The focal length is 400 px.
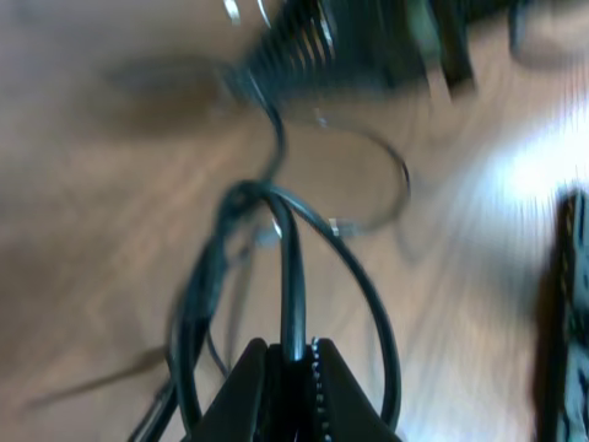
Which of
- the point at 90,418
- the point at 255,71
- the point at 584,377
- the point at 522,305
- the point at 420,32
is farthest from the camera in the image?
the point at 522,305

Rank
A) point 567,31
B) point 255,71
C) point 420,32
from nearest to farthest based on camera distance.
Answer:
point 420,32 < point 255,71 < point 567,31

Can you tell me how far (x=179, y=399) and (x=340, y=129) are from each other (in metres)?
0.326

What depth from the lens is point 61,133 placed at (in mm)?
362

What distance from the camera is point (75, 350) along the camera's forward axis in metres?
0.291

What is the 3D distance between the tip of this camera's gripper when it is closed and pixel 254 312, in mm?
253

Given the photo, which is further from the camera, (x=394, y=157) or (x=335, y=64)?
(x=394, y=157)

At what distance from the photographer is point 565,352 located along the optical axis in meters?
0.389

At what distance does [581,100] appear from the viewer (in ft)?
2.152

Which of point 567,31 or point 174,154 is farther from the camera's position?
point 567,31

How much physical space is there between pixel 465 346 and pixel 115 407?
0.314 meters

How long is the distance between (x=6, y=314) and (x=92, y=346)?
6.5 centimetres

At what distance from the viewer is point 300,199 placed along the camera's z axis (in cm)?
40.7

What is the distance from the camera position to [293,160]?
0.427 m

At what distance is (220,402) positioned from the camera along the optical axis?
65mm

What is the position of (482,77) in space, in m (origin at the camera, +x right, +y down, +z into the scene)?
(0.284, -0.216, 0.599)

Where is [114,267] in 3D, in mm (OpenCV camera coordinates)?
(-147, 38, 325)

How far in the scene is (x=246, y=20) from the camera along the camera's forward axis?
0.501 metres

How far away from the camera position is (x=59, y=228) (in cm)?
32.5

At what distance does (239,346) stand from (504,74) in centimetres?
58.2

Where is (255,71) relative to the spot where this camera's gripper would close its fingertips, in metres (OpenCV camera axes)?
(-0.016, -0.101, 0.085)

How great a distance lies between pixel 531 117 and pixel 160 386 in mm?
609

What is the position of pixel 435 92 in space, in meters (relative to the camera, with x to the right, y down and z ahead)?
(0.194, -0.177, 0.549)

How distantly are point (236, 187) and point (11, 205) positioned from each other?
189 millimetres

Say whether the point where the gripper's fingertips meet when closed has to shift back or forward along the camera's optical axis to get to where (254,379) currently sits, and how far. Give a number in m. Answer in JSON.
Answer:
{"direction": "back", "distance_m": 0.023}

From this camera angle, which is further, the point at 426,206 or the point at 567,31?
the point at 567,31

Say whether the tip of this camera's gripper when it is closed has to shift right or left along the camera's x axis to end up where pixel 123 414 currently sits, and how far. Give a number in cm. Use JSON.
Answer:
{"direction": "left", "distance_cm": 12.1}
